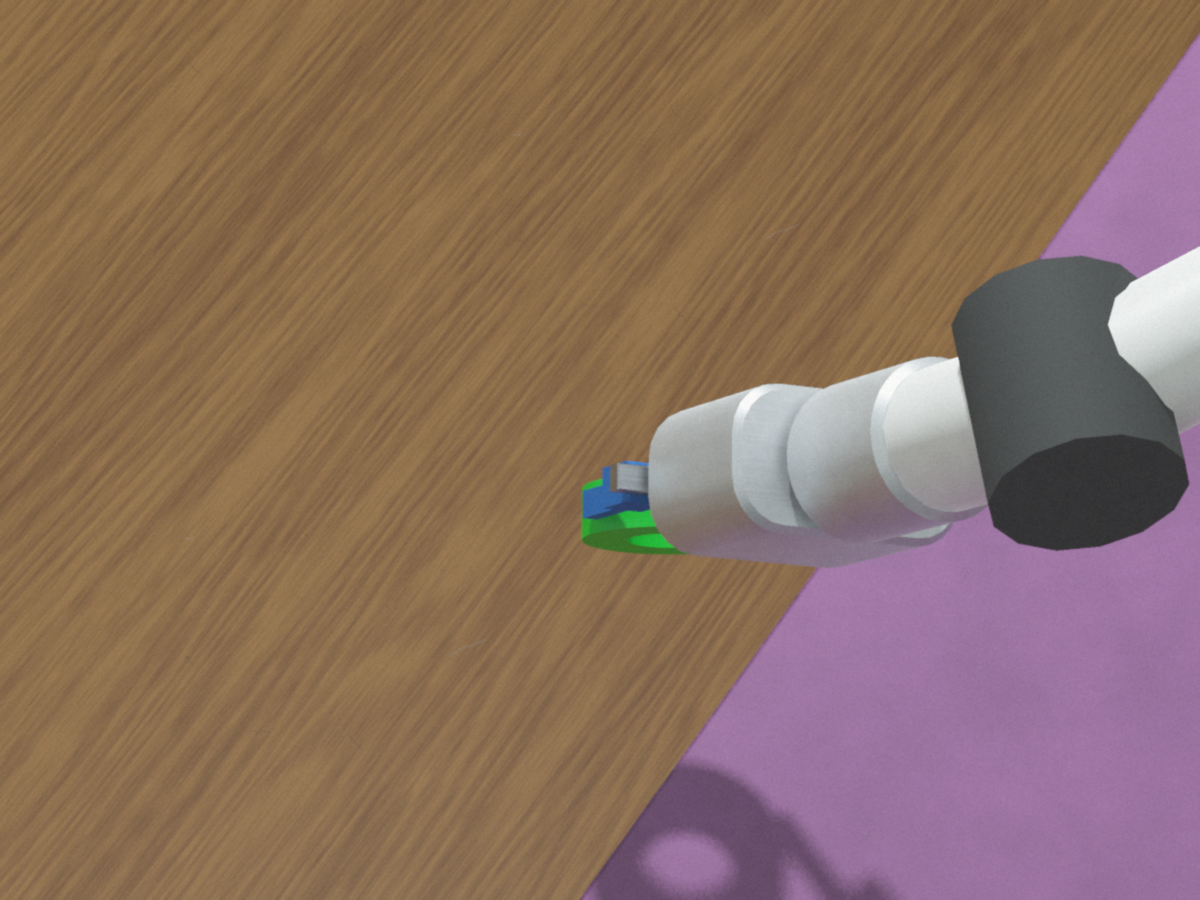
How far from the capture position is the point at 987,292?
1.492m

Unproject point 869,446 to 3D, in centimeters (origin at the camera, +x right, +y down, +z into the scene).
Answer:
(8.8, -0.1, 154.5)

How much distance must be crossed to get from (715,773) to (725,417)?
0.748 ft

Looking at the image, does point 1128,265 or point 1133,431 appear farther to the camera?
point 1128,265

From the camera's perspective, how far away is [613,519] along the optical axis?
1683 mm

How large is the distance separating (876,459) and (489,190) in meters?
1.461

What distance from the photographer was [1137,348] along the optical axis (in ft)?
4.825

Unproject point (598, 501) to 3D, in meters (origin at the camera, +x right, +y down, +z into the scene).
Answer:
(-0.001, 0.018, 1.678)

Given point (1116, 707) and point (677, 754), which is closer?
point (1116, 707)

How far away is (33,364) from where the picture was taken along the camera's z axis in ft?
9.532

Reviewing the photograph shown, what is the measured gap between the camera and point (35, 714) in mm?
2763

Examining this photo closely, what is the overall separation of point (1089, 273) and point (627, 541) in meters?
0.280

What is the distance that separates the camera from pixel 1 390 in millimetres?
2894

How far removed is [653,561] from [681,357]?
15.1cm

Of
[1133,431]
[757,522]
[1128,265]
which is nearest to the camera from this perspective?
[1133,431]

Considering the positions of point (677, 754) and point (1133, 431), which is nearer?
point (1133, 431)

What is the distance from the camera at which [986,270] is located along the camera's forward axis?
9.689 ft

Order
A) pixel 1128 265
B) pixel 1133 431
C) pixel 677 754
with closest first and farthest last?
pixel 1133 431
pixel 1128 265
pixel 677 754

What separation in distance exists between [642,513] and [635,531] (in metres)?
0.012

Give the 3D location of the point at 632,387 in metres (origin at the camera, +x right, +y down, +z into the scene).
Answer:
(0.020, -0.038, 2.900)

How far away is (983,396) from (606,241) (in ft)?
4.896

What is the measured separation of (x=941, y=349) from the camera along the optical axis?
2.918m

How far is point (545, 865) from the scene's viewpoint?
2.709 metres
